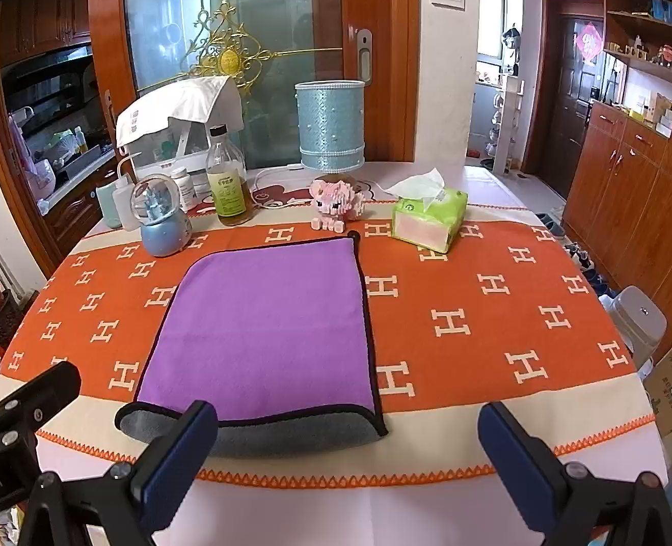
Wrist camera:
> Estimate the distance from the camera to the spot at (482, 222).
I'd say 0.57 metres.
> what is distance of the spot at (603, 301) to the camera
It's about 1.25 metres away.
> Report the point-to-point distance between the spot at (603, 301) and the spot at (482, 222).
Close to 1.38 metres.
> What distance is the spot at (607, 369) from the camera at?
It's about 0.29 metres away.
